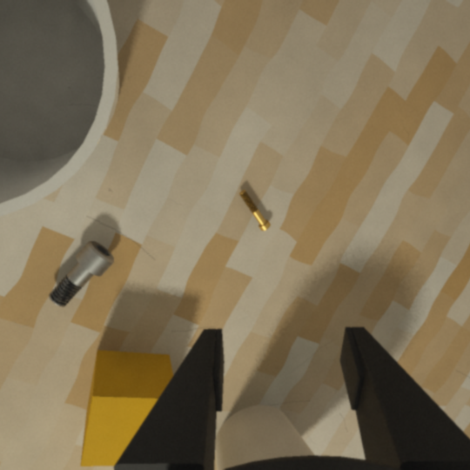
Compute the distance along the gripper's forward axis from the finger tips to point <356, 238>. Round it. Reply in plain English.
In the pointing direction, the distance still to close between the jaws and point <356, 238> is 12 cm.

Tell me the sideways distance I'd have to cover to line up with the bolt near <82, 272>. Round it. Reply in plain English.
Centering the tool tip on the bolt near <82, 272> calls for a sideways translation of 9 cm left.

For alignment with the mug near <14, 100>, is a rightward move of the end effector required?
no

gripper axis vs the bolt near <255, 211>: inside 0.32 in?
no

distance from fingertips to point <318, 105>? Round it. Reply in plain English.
Point <318, 105> lies roughly 14 cm from the fingertips.

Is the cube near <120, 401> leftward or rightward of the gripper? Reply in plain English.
To bring the tool in line with the cube near <120, 401>, nudge it left.

